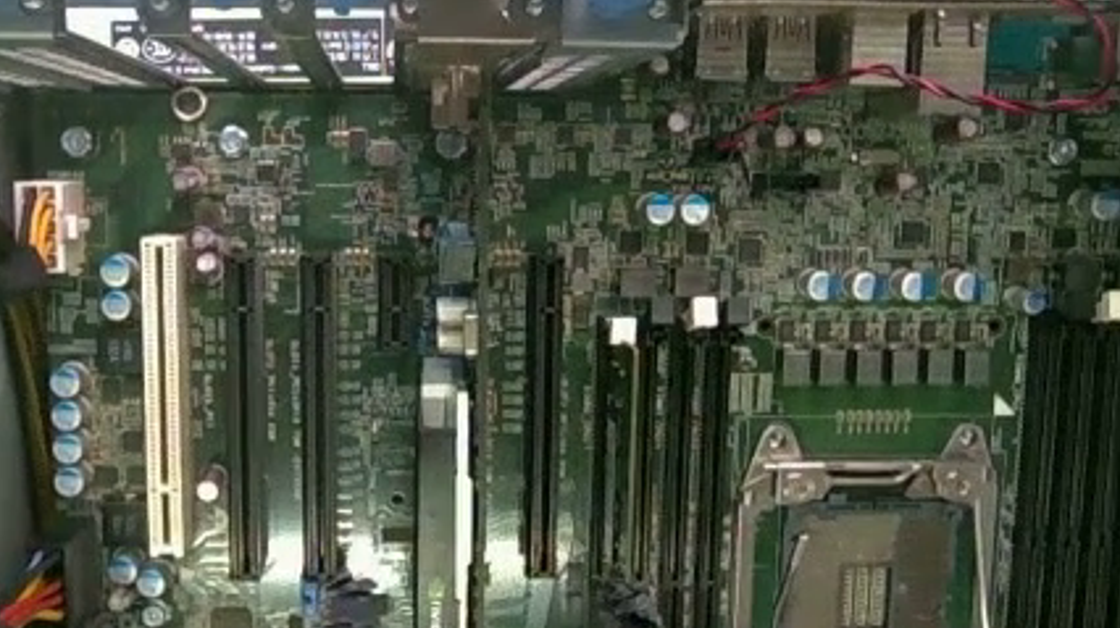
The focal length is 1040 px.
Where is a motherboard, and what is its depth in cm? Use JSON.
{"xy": [655, 340], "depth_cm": 27.5}
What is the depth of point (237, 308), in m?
0.27
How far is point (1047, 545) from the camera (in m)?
0.30
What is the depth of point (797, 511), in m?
0.29
